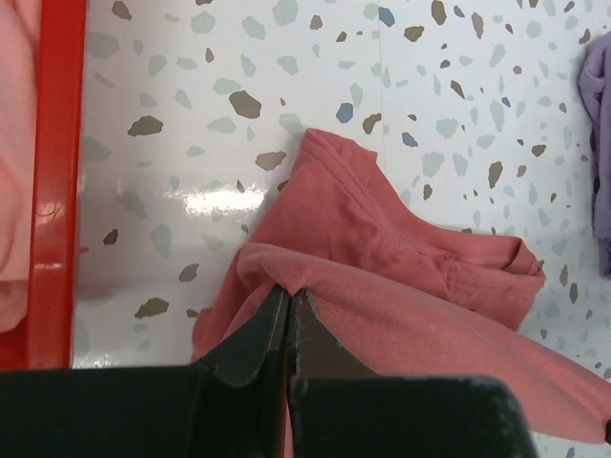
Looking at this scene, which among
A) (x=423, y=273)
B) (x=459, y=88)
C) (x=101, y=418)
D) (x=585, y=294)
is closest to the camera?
(x=101, y=418)

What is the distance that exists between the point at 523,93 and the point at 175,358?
1.154ft

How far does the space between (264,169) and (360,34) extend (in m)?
0.122

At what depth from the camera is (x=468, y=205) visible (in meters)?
0.308

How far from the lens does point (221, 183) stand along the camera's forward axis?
233 mm

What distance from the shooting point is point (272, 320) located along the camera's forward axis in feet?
0.337

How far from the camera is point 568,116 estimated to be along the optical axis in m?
0.349

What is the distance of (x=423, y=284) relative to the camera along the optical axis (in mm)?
269

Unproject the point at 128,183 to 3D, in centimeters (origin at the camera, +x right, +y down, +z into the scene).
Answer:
(-10.6, -2.8, 21.4)

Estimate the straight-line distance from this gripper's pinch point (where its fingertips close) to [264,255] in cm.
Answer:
1.8

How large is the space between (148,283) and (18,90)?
11.9cm

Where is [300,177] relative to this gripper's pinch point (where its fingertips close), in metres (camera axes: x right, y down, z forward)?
(0.001, -0.059, 0.088)

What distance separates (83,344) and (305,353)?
0.185m

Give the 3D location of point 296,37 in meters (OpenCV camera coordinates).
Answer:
(-0.010, -0.130, 0.248)

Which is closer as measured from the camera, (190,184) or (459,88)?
(190,184)

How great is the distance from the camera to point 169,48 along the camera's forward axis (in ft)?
0.719

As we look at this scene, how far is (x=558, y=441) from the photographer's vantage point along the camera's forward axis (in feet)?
1.190

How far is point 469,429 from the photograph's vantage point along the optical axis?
1.21 inches

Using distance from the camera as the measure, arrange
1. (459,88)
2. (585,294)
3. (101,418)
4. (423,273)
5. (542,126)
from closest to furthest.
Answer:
(101,418) → (423,273) → (459,88) → (542,126) → (585,294)

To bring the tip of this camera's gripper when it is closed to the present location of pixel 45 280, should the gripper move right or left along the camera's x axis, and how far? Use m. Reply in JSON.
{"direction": "left", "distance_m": 0.089}

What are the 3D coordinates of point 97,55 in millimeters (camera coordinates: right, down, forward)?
(-120, -99, 206)

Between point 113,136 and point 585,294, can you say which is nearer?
point 113,136

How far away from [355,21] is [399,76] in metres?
0.051

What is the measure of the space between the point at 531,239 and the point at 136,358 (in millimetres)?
334

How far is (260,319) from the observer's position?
0.104 meters

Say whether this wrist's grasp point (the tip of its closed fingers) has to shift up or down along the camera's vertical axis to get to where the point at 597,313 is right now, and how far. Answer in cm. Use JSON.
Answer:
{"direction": "down", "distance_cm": 5.9}

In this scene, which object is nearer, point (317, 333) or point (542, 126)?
point (317, 333)
